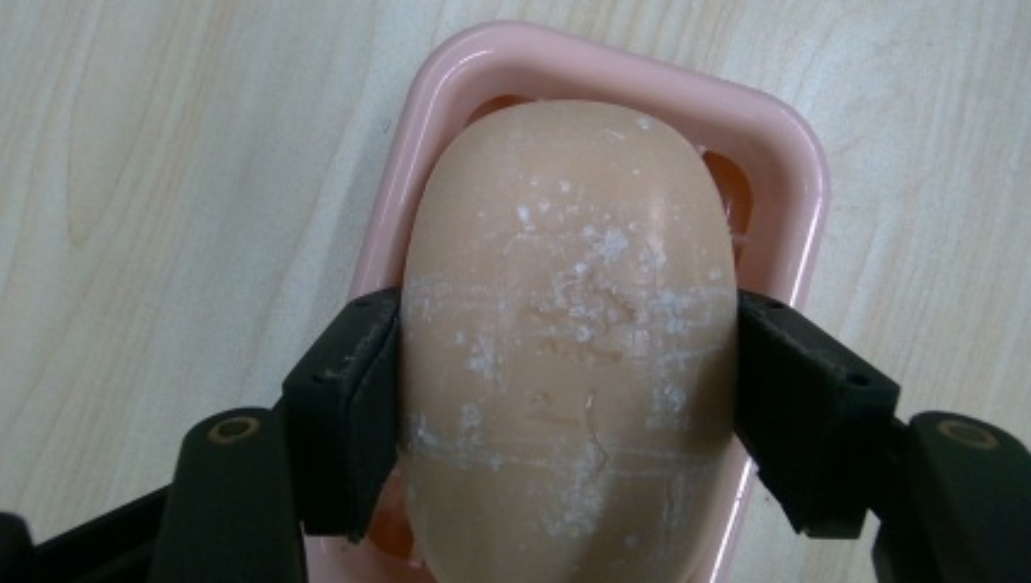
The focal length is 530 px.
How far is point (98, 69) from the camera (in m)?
0.129
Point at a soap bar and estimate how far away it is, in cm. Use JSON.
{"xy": [570, 297], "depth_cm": 7.4}
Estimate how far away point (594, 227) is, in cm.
7.5
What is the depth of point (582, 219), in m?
0.075
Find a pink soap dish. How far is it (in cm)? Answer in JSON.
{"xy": [509, 64], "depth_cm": 10.3}
